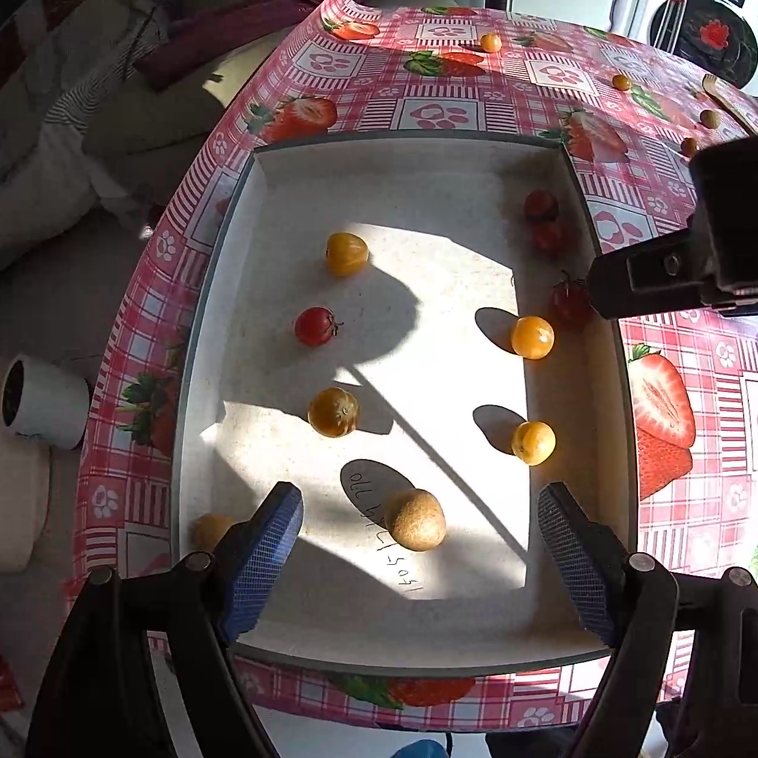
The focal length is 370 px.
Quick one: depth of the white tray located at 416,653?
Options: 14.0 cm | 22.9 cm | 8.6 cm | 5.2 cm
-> 14.0 cm
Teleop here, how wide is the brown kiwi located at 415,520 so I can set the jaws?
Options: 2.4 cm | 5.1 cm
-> 2.4 cm
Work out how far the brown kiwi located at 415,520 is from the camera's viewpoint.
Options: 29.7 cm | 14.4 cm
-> 14.4 cm
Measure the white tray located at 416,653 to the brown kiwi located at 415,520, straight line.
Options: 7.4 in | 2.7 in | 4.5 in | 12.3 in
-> 2.7 in
